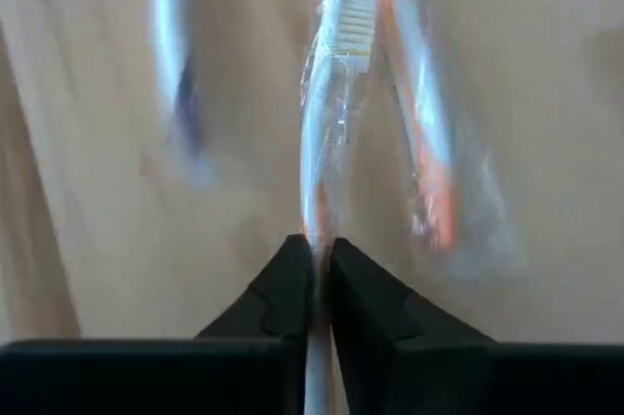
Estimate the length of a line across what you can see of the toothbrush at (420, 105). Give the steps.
Physical size ≈ 1.4 cm
Opposite edges: (401, 110), (442, 101)
Size in the image = √((442 − 401)² + (110 − 101)²) = 42 px
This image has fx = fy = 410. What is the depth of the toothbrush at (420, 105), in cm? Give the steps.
Distance from the camera = focal length × physical size ÷ size in the image = 410 × 1.4 ÷ 42 = 13.7 cm
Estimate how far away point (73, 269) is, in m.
0.113
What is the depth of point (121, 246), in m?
0.116
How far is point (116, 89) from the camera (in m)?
0.131
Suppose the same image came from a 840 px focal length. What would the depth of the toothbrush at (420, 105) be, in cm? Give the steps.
Distance from the camera = focal length × physical size ÷ size in the image = 840 × 1.4 ÷ 42 = 28.0 cm
